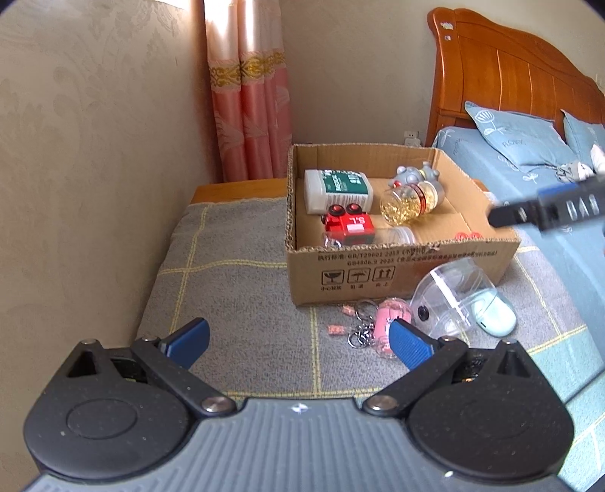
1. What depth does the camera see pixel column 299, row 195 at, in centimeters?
40
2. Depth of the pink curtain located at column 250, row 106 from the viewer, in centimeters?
57
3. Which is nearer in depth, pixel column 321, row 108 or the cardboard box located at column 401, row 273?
cardboard box located at column 401, row 273
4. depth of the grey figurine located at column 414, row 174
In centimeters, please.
38
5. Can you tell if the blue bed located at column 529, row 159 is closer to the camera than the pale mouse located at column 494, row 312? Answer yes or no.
no
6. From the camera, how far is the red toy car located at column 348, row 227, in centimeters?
30
